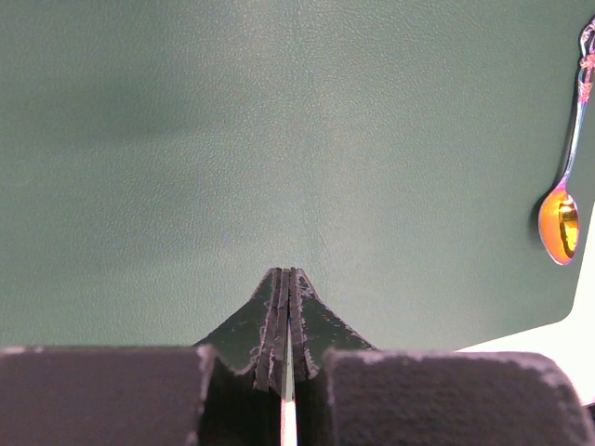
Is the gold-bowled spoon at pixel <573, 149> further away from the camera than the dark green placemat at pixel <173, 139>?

Yes.

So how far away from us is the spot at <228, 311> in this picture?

Approximately 266 mm.

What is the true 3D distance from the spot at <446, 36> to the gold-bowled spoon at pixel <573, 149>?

Approximately 127 mm.

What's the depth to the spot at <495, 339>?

Approximately 337 mm.

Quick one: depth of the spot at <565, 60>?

Approximately 254 mm.

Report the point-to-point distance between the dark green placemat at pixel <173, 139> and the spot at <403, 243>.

Approximately 163 mm.

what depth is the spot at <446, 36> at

Approximately 231 mm.

